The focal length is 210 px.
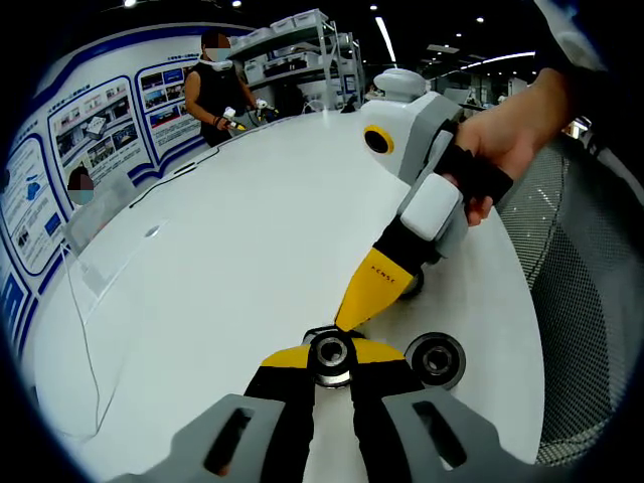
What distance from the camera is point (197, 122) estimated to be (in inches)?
70.64

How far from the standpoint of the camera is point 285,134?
80.0cm

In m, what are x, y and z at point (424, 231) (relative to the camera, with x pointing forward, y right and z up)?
(0.099, 0.048, 0.007)

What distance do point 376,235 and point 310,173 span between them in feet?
0.738

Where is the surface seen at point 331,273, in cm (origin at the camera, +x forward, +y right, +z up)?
(19.6, 0.2, -2.4)

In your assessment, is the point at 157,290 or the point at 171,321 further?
the point at 157,290

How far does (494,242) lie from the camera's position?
192mm

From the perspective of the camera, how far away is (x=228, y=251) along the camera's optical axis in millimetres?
243

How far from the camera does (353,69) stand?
2.436 metres

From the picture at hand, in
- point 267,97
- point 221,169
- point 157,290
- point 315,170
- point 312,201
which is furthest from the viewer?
point 267,97

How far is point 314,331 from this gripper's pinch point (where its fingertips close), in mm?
23

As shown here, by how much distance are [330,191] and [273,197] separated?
0.311 feet

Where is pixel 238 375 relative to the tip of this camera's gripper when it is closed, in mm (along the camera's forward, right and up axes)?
(13, -71, -38)

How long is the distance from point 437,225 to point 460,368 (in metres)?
0.088

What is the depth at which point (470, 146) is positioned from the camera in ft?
0.353

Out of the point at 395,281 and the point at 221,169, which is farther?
the point at 221,169

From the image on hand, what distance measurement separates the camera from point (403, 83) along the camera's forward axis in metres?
0.118

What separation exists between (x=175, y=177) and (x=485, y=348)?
3.209 ft

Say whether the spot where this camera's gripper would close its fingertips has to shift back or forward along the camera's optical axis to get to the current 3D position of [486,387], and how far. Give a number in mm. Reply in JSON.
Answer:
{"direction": "back", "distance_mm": 24}

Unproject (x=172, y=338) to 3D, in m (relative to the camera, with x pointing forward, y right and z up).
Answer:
(0.153, -0.154, -0.090)

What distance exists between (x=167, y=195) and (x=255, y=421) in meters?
0.692

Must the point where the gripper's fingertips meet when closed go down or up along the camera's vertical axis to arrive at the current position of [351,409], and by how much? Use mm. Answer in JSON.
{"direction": "down", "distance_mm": 44}

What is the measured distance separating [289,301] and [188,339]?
4.21 inches

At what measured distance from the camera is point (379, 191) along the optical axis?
30.1 cm

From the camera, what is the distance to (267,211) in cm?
30.2

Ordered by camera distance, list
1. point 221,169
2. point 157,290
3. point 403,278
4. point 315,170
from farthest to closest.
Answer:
point 221,169
point 315,170
point 157,290
point 403,278
